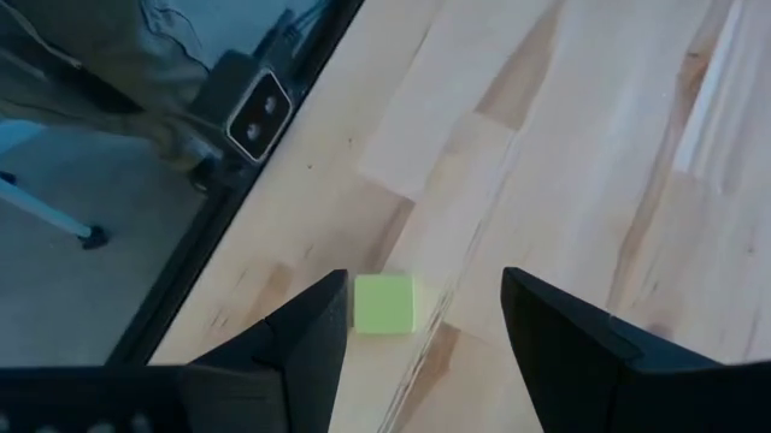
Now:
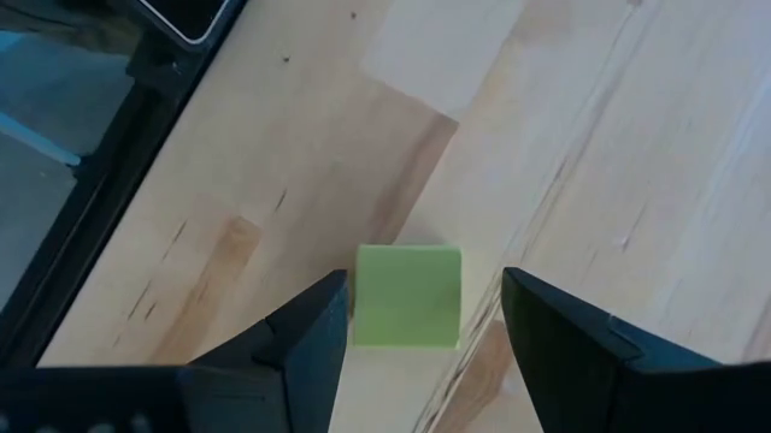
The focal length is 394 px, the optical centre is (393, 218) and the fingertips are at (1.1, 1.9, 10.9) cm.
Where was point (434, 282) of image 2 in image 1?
[400, 293]
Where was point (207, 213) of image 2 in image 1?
[260, 261]
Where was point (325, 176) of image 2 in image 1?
[334, 237]
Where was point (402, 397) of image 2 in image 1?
[387, 374]
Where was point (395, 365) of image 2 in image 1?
[381, 353]
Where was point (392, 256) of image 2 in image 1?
[376, 280]
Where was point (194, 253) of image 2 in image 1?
[252, 287]
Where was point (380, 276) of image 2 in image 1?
[370, 291]
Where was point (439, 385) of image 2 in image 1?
[409, 365]
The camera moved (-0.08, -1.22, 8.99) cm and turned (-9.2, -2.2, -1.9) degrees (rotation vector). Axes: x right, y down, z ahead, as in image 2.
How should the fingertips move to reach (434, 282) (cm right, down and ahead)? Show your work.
In image 1: (400, 293)
Lens distortion: small
With the camera's turn undone = (400, 293) rotated by (9.2, 2.2, 1.9) degrees = (414, 229)
Shift in y = 229 - 282 = -53 px
Pixels from centre = 229 - 218 = 11 px
Depth = (focal length * move down - pixels from centre * move ahead) / shift = (394 * (-1.22) - 11 * 8.99) / (-53) = (-480.68 - 98.89) / (-53) = -579.57 / (-53) = 10.9 cm
Right of the camera = (x - centre x) * depth / focal length = (434 - 393) * 10.9 / 394 = 1.1 cm
Down from the camera = (y - centre y) * depth / focal length = (282 - 218) * 10.9 / 394 = 1.8 cm
Offset = (right, down, depth) - fingertips = (1.1, 1.8, 10.9) - (1.1, 1.9, 10.9) = (0.0, -0.1, 0.0) cm
Between the fingers? yes
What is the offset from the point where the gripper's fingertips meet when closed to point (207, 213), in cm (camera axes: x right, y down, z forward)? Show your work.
In image 1: (260, 261)
Lens distortion: small
With the camera's turn undone = (260, 261) rotated by (9.2, 2.2, 1.9) degrees = (277, 193)
Shift in x = 277 - 207 = 70 px
Pixels from centre = 277 - 393 = -116 px
Depth = (focal length * move right - pixels from centre * move ahead) / shift = (394 * (-0.08) - (-116) * 8.99) / 70 = (-31.52 - (-1042.84)) / 70 = 1011.32 / 70 = 14.4 cm
Right of the camera = (x - centre x) * depth / focal length = (207 - 393) * 14.4 / 394 = -6.8 cm
Down from the camera = (y - centre y) * depth / focal length = (213 - 218) * 14.4 / 394 = -0.2 cm
Offset = (right, down, depth) - fingertips = (-6.8, -0.2, 14.4) - (1.1, 1.9, 10.9) = (-7.9, -2.1, 3.5) cm
Between the fingers? no
